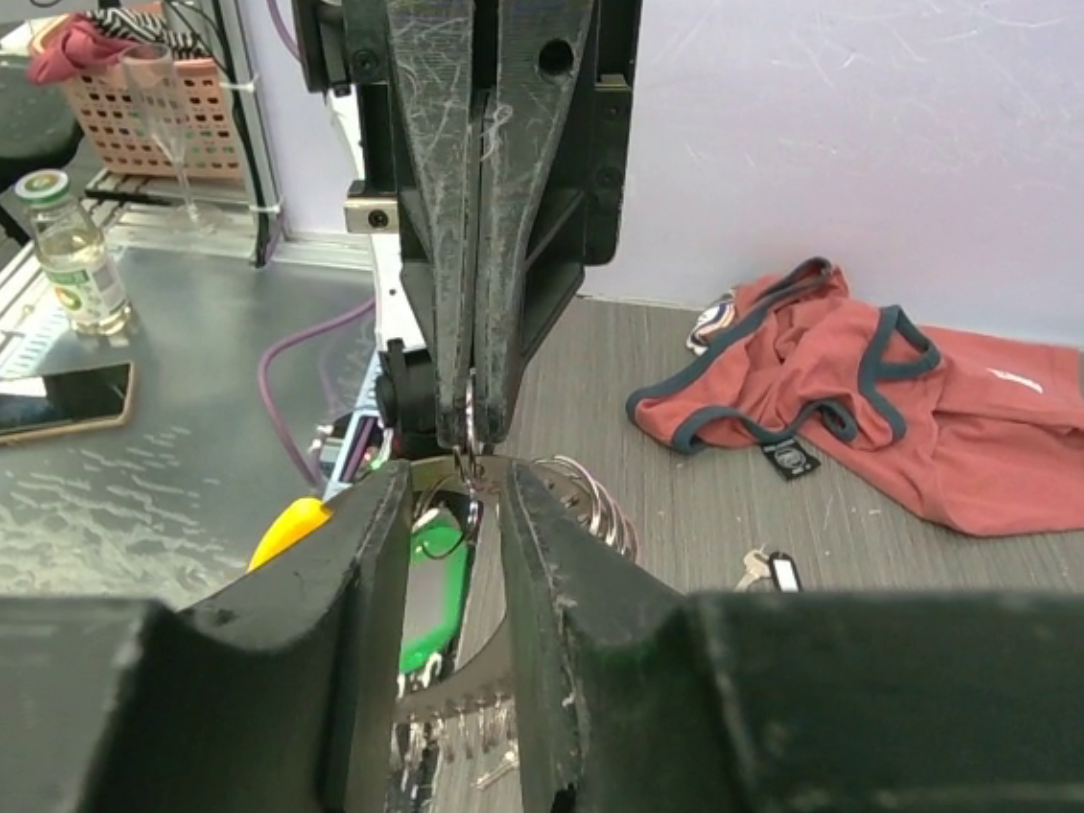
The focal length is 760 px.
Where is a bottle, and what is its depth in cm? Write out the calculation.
Location: (77, 263)
Opposite edges: (39, 171), (106, 333)
Span in the image = √((106 - 39)² + (333 - 171)²) = 175 px
Actual span ≈ 17.0 cm
Distance = focal length · actual span / span in the image = 760 · 17.0 / 175 = 73.8 cm
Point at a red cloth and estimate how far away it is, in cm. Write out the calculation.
Location: (77, 50)
Opposite edges: (52, 34), (92, 70)
Span in the image = √((92 - 52)² + (70 - 34)²) = 54 px
Actual span ≈ 6.2 cm
Distance = focal length · actual span / span in the image = 760 · 6.2 / 54 = 87.3 cm
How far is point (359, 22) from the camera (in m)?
0.181
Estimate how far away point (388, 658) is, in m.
0.105
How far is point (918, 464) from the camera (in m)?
0.652
